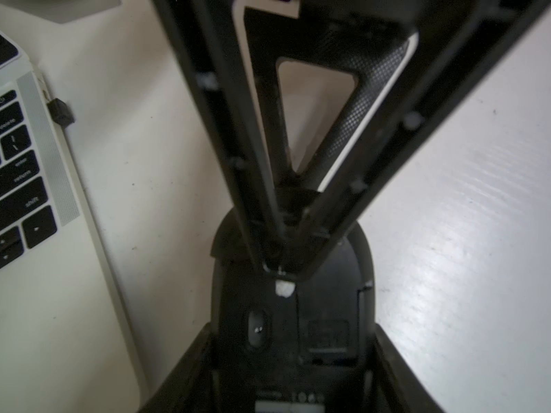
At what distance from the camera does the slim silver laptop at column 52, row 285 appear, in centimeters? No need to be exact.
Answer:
13
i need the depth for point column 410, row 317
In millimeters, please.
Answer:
99
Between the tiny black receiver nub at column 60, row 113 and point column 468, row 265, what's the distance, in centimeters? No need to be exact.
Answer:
25
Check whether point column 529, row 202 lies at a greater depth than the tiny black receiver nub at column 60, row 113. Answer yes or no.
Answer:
No.
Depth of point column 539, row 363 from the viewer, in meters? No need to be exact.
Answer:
0.09
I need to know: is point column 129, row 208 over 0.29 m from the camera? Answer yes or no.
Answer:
No.
